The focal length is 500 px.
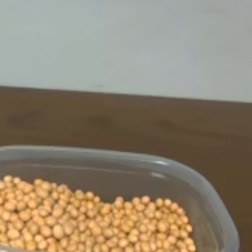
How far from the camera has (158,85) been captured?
651 millimetres

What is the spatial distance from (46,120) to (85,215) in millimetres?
246

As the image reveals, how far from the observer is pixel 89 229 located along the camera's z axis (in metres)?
0.292

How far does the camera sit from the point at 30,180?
0.328m

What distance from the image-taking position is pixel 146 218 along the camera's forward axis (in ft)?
1.023

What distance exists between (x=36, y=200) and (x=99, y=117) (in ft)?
0.865

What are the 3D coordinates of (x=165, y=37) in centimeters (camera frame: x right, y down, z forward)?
(4.1, -10.3, 62.4)

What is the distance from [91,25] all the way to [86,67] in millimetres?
51

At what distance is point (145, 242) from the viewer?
29.2 centimetres

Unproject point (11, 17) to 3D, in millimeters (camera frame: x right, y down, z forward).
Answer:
(-133, -126, 574)

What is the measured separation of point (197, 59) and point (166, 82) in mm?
44

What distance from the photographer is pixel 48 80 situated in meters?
0.618

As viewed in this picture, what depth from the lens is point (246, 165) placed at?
515 mm

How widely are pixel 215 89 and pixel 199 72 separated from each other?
3.3cm

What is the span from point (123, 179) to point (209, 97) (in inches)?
13.60

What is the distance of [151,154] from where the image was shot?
1.664 ft

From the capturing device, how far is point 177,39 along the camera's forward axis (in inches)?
24.71

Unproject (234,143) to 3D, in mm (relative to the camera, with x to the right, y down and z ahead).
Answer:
(106, 19, 554)
